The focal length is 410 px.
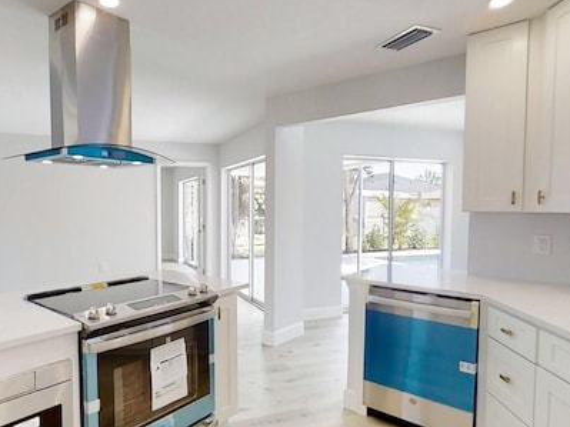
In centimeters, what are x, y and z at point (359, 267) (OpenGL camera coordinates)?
(96, -75, -580)

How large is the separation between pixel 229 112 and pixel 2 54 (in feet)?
7.84

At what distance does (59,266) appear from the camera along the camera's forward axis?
5422 millimetres

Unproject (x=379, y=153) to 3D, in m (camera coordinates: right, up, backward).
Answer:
(1.15, 0.76, -5.55)

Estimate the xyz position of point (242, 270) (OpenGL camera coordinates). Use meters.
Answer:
(-0.73, -0.92, -6.56)

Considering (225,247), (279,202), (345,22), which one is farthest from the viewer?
(225,247)

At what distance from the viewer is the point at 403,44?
2796 millimetres

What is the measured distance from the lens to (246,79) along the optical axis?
3.47 metres

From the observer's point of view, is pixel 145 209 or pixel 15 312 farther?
pixel 145 209

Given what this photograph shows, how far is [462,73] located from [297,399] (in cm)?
254

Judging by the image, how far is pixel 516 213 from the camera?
113 inches

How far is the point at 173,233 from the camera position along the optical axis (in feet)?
30.8

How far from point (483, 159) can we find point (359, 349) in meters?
1.43

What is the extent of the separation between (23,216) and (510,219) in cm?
547

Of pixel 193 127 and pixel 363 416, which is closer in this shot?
pixel 363 416

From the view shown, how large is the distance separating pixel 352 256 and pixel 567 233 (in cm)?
328

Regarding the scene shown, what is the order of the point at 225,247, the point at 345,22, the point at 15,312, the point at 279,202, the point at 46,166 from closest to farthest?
the point at 15,312 < the point at 345,22 < the point at 279,202 < the point at 46,166 < the point at 225,247

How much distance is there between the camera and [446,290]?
2.51 metres

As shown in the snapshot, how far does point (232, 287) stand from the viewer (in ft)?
8.19

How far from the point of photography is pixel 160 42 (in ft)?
8.53

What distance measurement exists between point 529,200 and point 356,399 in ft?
5.40

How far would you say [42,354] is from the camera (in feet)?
4.97

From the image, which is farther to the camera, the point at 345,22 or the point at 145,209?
the point at 145,209
